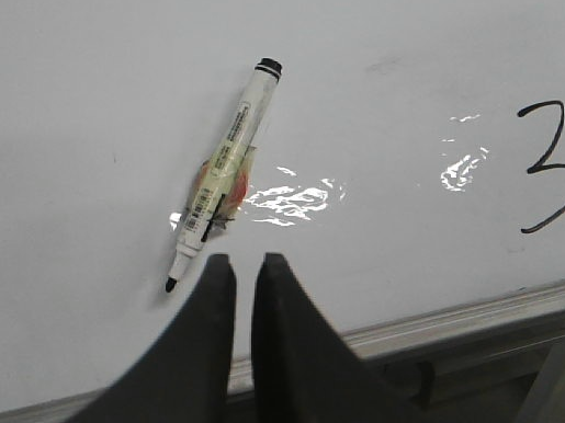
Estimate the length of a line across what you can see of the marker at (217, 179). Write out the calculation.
Actual size: about 13.4 cm
Edge pixels: (166, 289), (274, 60)
Size in pixels = sqrt((274 - 166)^2 + (289 - 60)^2) = 253 px
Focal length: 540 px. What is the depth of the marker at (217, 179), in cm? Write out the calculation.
Depth = focal length * actual size / size in pixels = 540 * 13.4 / 253 = 28.6 cm
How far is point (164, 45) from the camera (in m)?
0.31
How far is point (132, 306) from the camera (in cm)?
29.5
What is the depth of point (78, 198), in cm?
29.3
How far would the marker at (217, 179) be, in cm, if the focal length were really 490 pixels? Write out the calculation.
Depth = focal length * actual size / size in pixels = 490 * 13.4 / 253 = 26.0 cm
